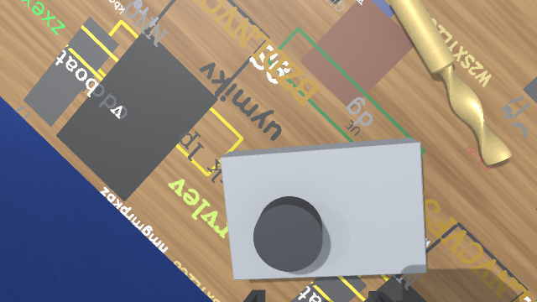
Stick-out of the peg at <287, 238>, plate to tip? 1.4 centimeters
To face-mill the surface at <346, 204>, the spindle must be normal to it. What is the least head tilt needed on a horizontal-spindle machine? 90°
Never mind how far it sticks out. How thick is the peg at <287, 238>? 2.8 centimeters
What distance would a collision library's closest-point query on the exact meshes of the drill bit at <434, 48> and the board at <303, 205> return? 2.0 centimeters
